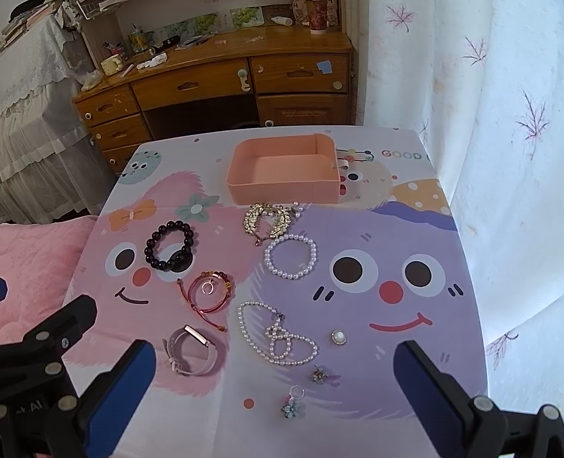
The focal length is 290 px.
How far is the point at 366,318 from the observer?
0.332m

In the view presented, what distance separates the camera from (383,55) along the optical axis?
51.1 centimetres

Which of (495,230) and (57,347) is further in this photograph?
(495,230)

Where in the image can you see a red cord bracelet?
[208,294]

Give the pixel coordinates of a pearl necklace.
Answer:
(277,333)

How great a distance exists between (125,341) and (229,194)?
0.971 feet

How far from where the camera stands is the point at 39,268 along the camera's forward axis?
1.998 feet

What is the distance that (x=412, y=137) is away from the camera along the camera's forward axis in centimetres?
55.6

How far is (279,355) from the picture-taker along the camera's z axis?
0.315 meters

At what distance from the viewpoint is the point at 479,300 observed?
0.317m

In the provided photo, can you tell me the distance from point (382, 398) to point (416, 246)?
0.222 m

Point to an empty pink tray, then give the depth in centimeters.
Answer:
(282,171), 51.1 centimeters

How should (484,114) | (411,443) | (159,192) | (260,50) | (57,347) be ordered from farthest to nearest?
(260,50) → (159,192) → (484,114) → (411,443) → (57,347)

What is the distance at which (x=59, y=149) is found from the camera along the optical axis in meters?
1.032

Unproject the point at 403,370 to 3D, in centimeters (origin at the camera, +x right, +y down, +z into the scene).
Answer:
(4.9, 5.5, 9.5)

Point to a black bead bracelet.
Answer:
(171, 246)

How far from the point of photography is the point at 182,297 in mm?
376

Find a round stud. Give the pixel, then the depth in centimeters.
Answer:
(338, 337), 31.7 centimeters

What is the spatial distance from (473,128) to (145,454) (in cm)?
60.0

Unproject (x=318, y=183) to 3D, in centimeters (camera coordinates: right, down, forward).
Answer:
(5.4, -6.8, 42.2)

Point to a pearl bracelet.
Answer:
(291,256)

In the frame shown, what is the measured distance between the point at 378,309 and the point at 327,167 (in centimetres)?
27.1

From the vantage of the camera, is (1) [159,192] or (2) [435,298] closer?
(2) [435,298]
